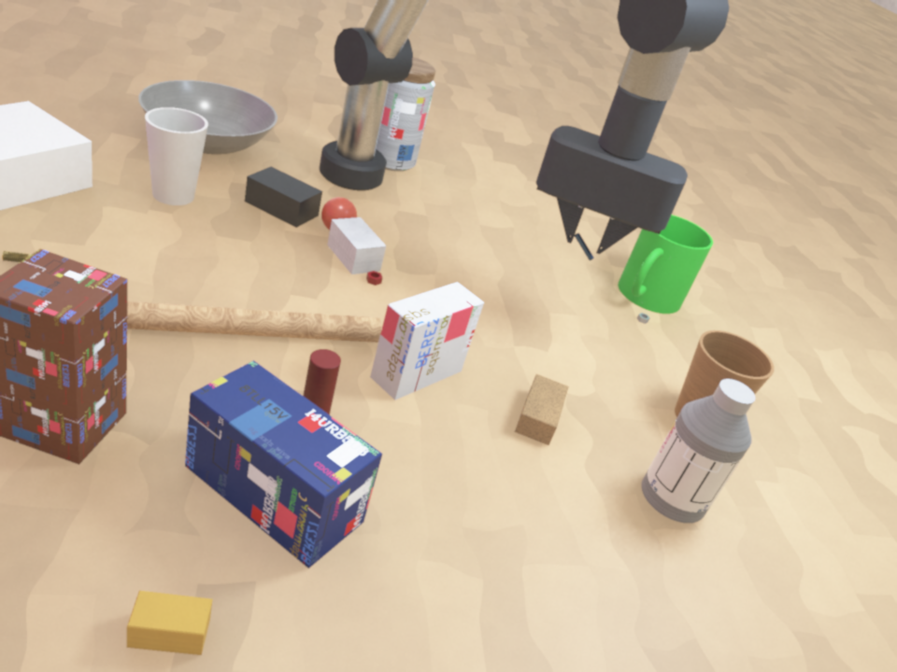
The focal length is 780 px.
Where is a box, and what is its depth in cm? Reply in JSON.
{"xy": [280, 460], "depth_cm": 52.7}
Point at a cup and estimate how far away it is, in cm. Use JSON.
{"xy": [175, 153], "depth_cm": 85.8}
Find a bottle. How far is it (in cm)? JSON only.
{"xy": [700, 454], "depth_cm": 64.5}
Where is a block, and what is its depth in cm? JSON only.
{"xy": [283, 196], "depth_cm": 91.7}
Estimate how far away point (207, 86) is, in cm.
109.2
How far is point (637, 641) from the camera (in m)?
0.57
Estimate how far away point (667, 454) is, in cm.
67.3
